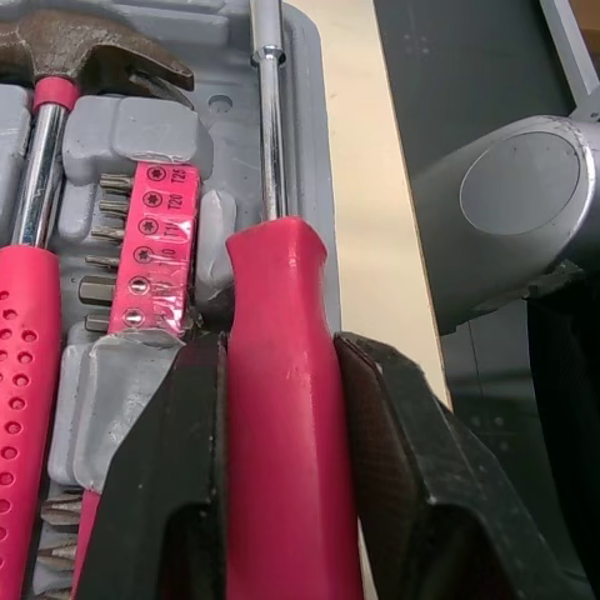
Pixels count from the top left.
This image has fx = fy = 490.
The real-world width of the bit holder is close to 1.7 cm.
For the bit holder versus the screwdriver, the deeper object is the bit holder.
